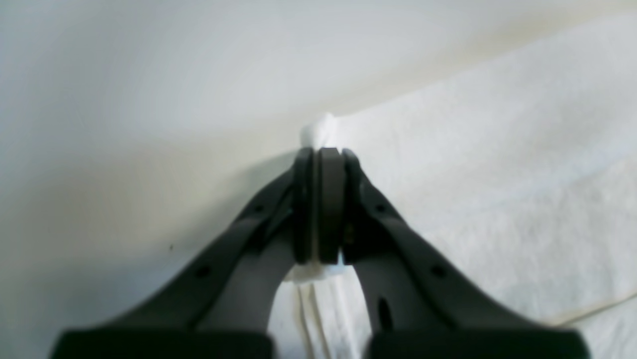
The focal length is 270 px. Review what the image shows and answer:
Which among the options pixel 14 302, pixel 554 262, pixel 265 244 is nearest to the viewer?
pixel 265 244

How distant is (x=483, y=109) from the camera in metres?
0.170

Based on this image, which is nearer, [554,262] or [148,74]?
[554,262]

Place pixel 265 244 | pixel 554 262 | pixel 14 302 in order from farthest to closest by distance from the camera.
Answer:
1. pixel 14 302
2. pixel 554 262
3. pixel 265 244

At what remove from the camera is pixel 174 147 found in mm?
193

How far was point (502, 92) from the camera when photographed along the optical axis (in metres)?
0.170

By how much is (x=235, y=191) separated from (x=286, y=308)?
84 millimetres

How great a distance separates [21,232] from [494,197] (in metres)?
0.341

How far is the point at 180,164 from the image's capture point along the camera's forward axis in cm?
19.2

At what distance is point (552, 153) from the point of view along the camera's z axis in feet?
0.535

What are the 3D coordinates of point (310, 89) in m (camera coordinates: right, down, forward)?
(-0.009, -0.064, 0.185)

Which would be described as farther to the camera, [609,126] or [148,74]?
[148,74]

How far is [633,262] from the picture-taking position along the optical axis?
15.3cm

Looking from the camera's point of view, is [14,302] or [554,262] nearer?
[554,262]

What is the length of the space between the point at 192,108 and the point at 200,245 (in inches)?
3.81

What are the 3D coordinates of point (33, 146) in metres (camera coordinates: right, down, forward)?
(-0.229, -0.028, 0.208)

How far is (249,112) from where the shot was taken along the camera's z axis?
0.189 meters

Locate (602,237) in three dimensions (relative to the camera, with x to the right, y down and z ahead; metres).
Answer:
(0.165, 0.032, 0.157)

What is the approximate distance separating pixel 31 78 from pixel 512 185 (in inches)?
14.44

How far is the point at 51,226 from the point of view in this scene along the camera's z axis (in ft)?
0.656

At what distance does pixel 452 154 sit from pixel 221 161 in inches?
6.06

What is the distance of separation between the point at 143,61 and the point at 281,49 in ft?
0.353

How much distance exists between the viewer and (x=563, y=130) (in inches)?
6.45
